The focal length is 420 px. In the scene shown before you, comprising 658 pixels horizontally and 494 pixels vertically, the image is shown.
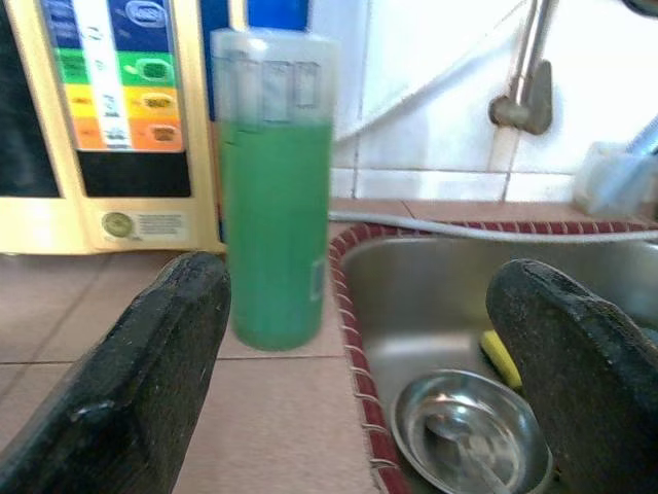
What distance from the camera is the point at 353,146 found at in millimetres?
462

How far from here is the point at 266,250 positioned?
0.22 meters

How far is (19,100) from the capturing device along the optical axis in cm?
24.3

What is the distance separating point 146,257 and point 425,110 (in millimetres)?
321

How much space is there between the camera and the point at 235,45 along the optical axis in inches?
6.99

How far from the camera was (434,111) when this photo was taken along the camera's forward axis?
45.4 centimetres

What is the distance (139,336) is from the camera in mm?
64

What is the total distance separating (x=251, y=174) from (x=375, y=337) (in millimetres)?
288

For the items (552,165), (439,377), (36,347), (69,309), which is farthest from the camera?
(552,165)

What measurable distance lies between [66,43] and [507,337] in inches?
10.58

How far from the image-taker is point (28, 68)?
9.24 inches

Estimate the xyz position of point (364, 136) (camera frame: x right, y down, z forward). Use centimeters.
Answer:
(3.7, -12.1, 45.8)

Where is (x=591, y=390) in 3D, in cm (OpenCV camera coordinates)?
(4.3, 2.4, 6.7)

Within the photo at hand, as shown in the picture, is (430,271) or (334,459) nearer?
(334,459)

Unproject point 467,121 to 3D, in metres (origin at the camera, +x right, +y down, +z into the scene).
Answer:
(0.154, -0.139, 0.465)

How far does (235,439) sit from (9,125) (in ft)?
0.75

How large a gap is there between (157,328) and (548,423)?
0.07 meters

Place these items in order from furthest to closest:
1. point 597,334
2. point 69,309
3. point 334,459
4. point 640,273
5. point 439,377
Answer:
point 640,273 > point 439,377 > point 69,309 > point 334,459 > point 597,334

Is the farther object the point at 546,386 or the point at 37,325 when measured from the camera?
the point at 37,325

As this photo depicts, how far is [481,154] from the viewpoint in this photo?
1.593 feet

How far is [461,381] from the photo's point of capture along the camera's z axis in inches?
16.46

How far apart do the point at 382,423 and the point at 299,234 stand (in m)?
0.11

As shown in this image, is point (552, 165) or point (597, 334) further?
point (552, 165)
